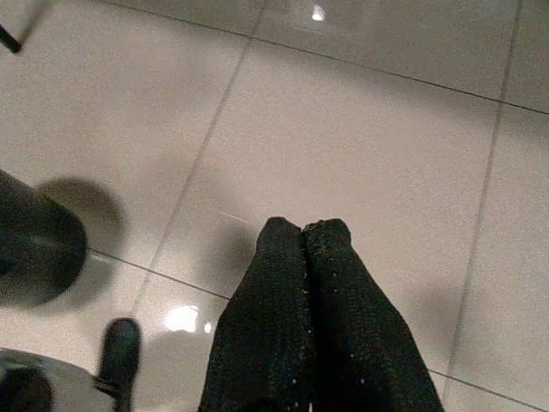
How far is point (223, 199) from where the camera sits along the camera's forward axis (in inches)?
27.08

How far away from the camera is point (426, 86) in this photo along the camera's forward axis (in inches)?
28.56

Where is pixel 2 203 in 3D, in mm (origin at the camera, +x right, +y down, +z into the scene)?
(-352, -3, 469)

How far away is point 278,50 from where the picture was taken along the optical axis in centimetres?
77.2

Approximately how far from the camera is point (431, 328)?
61.2cm

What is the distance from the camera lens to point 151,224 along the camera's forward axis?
2.249 feet

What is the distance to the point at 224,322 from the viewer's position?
0.201 feet

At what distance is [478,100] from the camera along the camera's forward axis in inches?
28.01

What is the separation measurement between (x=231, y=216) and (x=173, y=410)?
337mm

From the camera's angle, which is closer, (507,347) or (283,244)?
(283,244)

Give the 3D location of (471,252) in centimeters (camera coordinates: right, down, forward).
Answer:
(35.1, 8.2, 64.7)

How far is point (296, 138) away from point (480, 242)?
38.7 cm

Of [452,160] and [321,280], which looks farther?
[452,160]

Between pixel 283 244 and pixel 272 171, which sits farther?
pixel 272 171

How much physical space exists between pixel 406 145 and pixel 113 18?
0.72 m

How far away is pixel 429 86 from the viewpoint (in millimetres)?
725

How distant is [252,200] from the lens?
68.3 centimetres

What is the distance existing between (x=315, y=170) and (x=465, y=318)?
36.2cm

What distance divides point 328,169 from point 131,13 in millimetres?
595

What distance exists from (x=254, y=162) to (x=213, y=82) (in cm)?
20.4

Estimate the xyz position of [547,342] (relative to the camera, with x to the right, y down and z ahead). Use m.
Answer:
(0.448, 0.224, 0.597)
